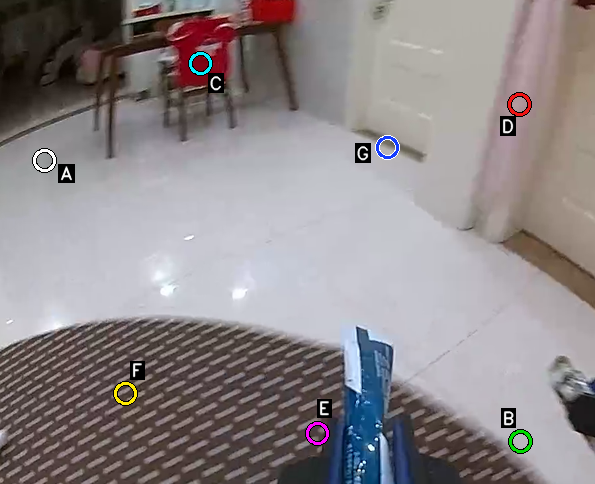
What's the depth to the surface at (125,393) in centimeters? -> 21 cm.
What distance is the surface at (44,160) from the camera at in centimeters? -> 259 cm.
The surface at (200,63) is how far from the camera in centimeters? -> 237 cm.
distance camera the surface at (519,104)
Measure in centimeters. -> 129 cm.
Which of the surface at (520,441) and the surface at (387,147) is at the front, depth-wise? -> The surface at (520,441).
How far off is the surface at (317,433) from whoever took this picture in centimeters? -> 19 cm.
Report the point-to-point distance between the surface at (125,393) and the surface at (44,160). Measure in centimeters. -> 308 cm.
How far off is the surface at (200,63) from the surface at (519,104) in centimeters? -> 187 cm.
